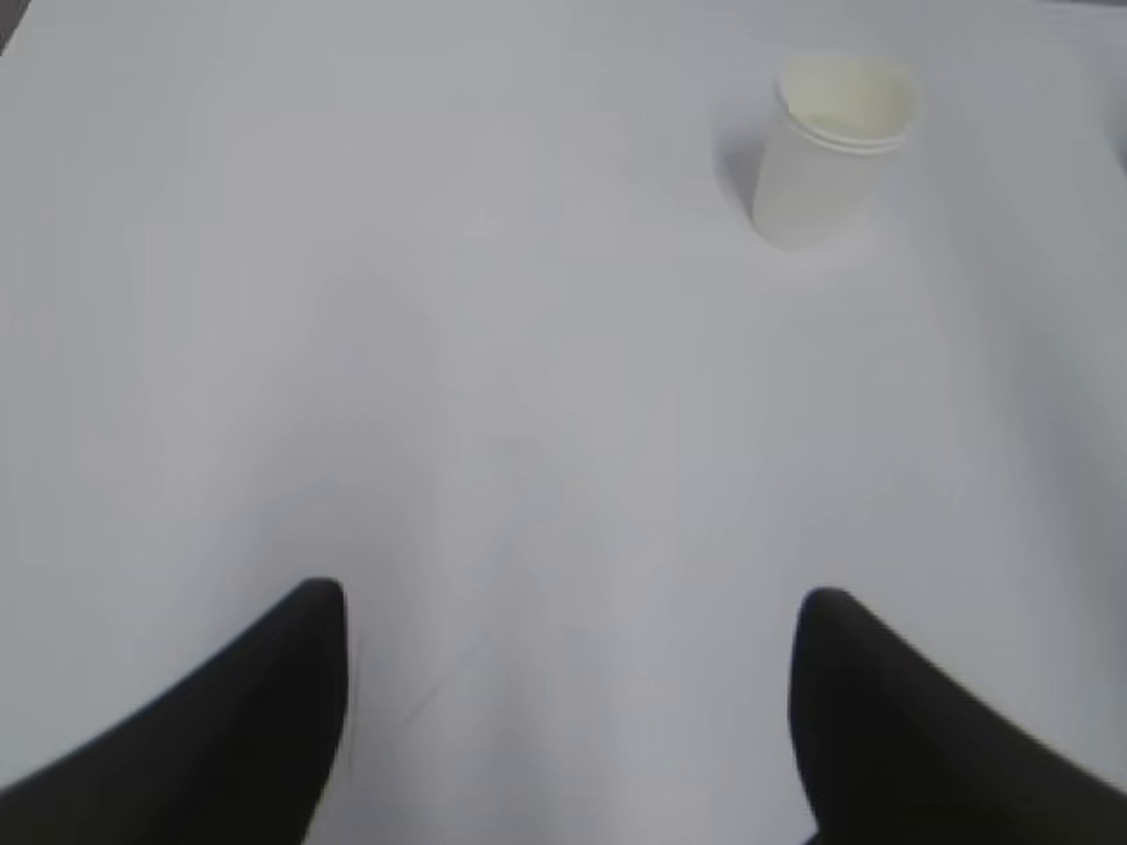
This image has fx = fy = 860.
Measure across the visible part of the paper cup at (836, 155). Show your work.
Physical span ≈ 5.6 cm
Endpoints: (769, 141), (883, 165)
Span in the image = √((883 − 769)² + (165 − 141)²) = 116 px
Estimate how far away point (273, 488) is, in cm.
37.0
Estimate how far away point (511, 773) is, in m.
0.315
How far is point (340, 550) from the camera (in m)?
0.358
